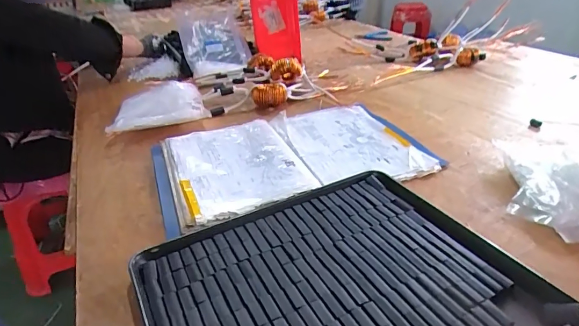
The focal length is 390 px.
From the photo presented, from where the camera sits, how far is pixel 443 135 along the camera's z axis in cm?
78.2

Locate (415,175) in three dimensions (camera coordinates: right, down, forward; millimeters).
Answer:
(211, 20, 647)

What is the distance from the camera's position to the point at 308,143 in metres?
0.756

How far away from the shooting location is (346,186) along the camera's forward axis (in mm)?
601

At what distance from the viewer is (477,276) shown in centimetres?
44.3

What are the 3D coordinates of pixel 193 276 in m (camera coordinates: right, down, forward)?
(-0.115, 0.135, 0.460)

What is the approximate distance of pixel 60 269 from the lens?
140.4cm

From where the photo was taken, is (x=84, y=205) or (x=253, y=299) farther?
(x=84, y=205)

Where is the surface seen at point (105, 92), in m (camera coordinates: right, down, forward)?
(-0.543, -0.208, 1.138)

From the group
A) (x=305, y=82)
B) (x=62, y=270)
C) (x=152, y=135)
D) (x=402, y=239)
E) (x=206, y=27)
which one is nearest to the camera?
(x=402, y=239)

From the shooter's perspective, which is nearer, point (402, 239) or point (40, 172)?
point (402, 239)

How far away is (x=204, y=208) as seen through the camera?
1.845 ft

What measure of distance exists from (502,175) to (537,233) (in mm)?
162

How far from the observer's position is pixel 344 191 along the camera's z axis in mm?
594

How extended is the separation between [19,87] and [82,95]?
6.86 inches

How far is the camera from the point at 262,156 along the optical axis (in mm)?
697

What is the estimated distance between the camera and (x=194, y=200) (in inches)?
22.88

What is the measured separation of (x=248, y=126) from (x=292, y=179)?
240 millimetres

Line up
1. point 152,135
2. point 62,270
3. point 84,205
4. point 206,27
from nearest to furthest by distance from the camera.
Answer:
point 84,205 → point 152,135 → point 206,27 → point 62,270

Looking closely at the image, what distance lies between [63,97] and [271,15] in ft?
2.167

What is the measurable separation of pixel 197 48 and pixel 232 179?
2.111 feet

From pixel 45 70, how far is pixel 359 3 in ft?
6.011

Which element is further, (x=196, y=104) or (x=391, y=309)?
(x=196, y=104)
